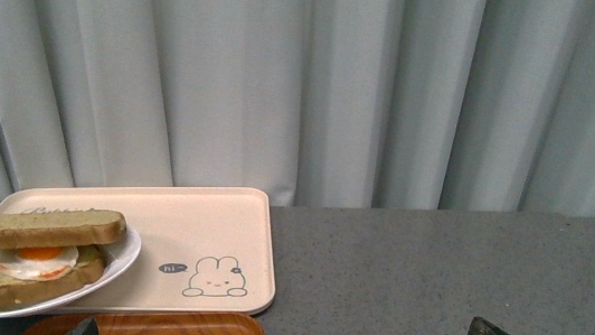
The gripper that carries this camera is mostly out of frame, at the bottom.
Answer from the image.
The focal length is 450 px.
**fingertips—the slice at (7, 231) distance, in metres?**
0.395 m, roughly.

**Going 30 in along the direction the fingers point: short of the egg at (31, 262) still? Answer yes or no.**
No.

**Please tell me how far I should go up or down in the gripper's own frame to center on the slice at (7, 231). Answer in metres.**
Go 0.145 m down.

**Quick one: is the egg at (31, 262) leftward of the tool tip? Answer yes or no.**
Yes.

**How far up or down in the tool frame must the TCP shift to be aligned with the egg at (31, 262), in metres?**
Move 0.174 m down.

